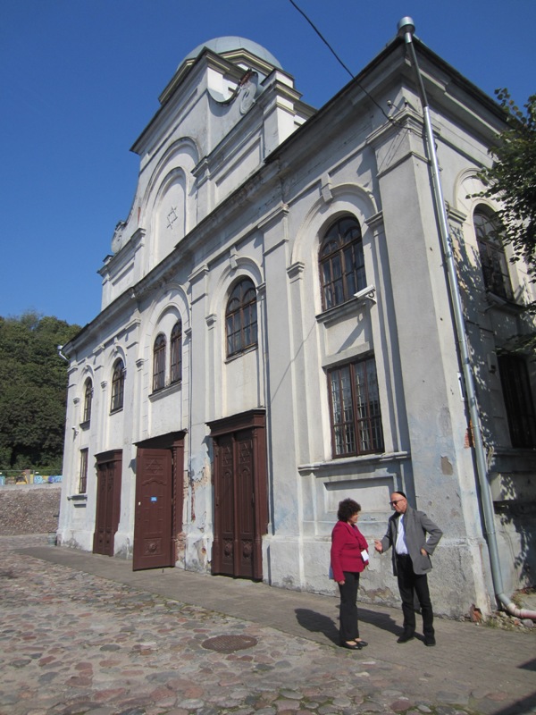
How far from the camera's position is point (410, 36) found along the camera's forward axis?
825cm

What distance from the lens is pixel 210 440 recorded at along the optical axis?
12391 mm

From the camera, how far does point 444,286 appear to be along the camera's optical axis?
802 centimetres

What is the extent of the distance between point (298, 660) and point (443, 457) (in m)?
3.30

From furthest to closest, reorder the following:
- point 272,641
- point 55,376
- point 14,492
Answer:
point 55,376
point 14,492
point 272,641

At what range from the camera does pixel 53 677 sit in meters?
5.09

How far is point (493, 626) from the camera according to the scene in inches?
251

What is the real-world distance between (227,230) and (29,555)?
12.9 metres

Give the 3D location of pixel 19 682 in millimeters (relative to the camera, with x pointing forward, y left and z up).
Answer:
(4988, 2347, -3064)

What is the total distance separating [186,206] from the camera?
52.3ft

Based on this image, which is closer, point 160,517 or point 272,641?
point 272,641

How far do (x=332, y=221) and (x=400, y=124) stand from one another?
6.98ft

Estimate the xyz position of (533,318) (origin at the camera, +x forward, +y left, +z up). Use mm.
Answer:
(10078, -5066, 741)

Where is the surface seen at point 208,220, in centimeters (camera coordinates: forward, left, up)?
(1357, 152, 352)

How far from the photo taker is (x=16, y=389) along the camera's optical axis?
4484cm

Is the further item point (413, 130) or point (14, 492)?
point (14, 492)

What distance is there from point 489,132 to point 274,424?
23.4ft

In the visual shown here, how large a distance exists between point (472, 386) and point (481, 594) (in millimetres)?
2739

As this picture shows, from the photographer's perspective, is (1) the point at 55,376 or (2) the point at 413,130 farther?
(1) the point at 55,376

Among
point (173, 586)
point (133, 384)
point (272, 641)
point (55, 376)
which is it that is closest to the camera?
point (272, 641)

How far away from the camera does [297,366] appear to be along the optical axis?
10203 millimetres

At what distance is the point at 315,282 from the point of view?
1032 cm

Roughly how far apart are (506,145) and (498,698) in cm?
695
